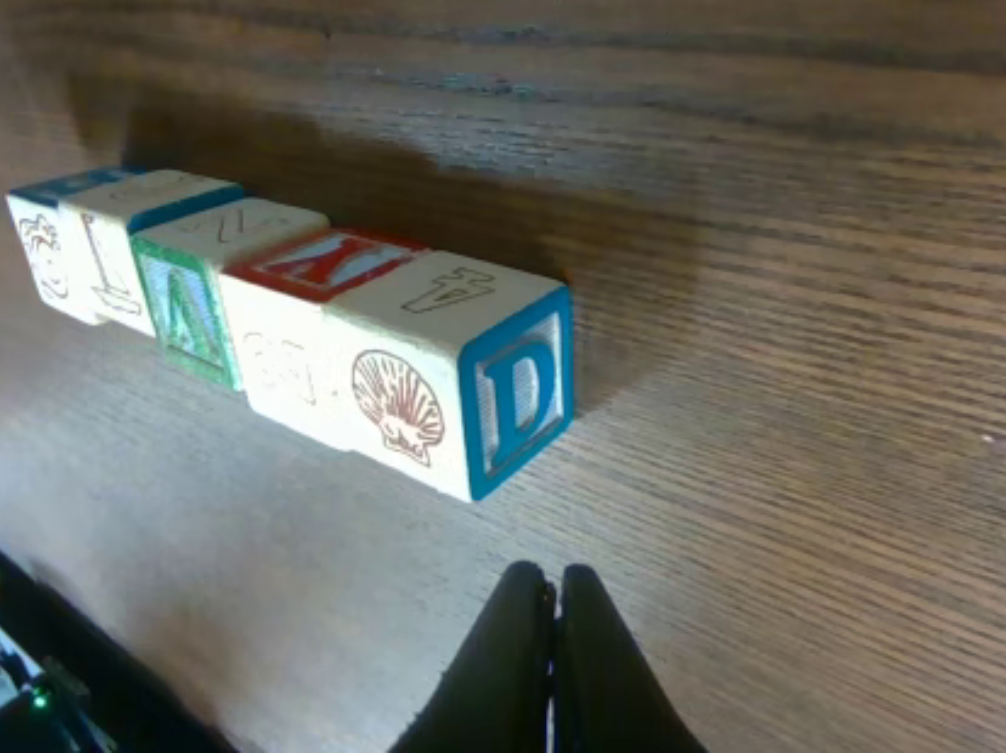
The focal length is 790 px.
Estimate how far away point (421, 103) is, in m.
0.143
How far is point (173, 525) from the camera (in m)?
0.304
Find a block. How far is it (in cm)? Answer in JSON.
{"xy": [183, 251], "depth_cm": 15.4}
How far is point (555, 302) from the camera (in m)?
0.135
